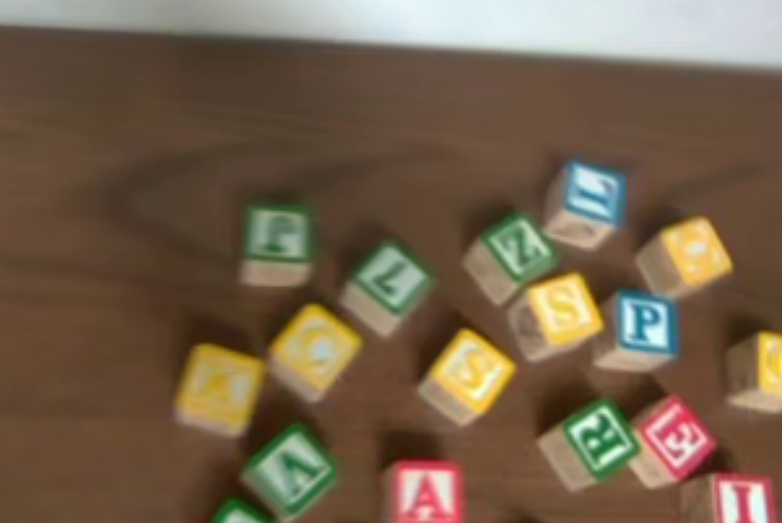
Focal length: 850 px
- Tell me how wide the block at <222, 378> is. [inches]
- 1.3 inches.
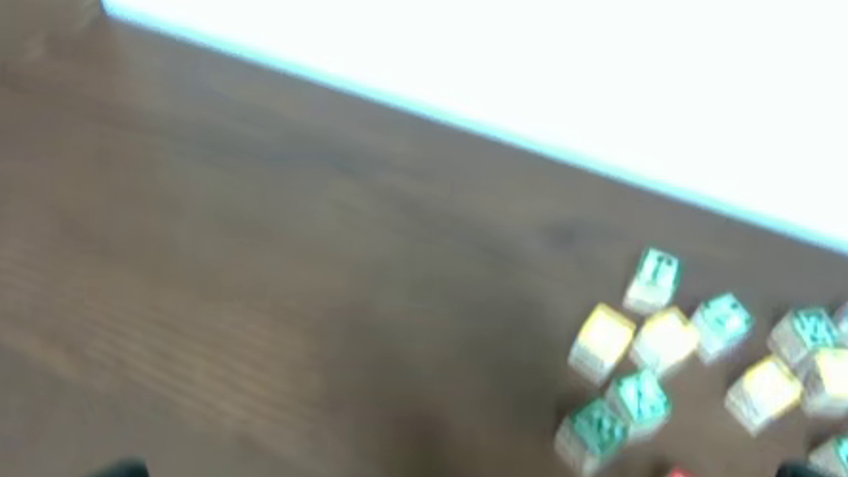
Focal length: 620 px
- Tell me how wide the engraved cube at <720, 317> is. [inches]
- 1.6 inches.
